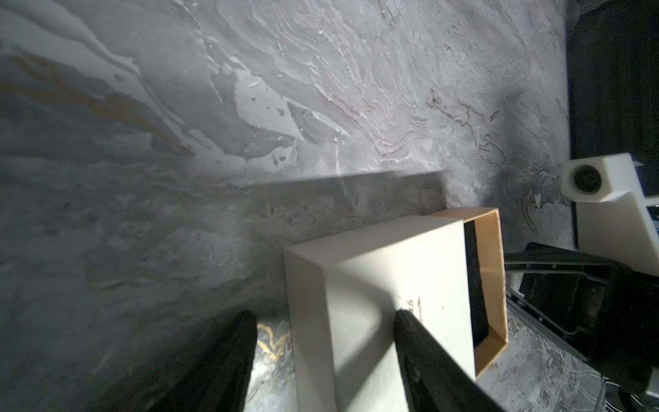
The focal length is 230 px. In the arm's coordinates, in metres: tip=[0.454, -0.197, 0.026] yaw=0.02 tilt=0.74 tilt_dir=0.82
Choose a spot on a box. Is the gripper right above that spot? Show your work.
Box: at (367, 272)
Going straight down, the gripper lands at: (324, 325)
Gap right in the picture ~ 0.007 m
Gap up in the picture ~ 0.023 m
Picture right, in the arm's axes = (cos(yaw), sin(yaw)) = (cos(0.02), sin(0.02)) = (1.000, 0.020)
Picture up, in the arm's axes = (-sin(yaw), cos(yaw)) = (-0.020, 1.000)
Move = gap right * picture right + gap up * picture up = 0.007 * (1.000, 0.020) + 0.023 * (-0.020, 1.000) = (0.007, 0.023) m
Goal = tip + move = (0.454, -0.197) + (0.007, 0.023) = (0.461, -0.174) m
Distance to move = sqrt(0.007**2 + 0.023**2) = 0.024 m
Lined up (within 0.02 m)? 0.024 >= 0.02, so no
